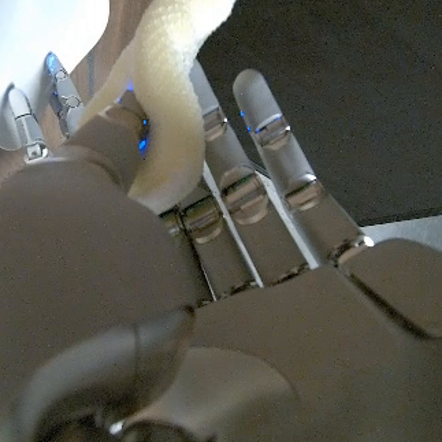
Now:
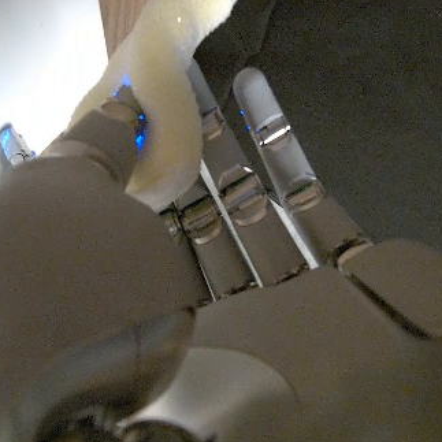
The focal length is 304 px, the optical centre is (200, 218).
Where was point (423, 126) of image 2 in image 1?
[331, 67]
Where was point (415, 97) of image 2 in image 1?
[322, 44]
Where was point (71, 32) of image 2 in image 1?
out of view
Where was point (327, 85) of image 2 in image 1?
[261, 42]
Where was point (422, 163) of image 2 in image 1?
[334, 97]
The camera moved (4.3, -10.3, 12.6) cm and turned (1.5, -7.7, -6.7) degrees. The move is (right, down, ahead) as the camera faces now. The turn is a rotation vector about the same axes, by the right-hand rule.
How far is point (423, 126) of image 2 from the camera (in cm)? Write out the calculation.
Match in image 1: (331, 67)
Lens distortion: small, but non-square pixels can throw off triangulation
Depth by eye ≈ 45.7 cm
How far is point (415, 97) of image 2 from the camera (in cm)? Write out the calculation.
Match in image 1: (322, 44)
Lens distortion: small, but non-square pixels can throw off triangulation
Depth by eye ≈ 43.3 cm
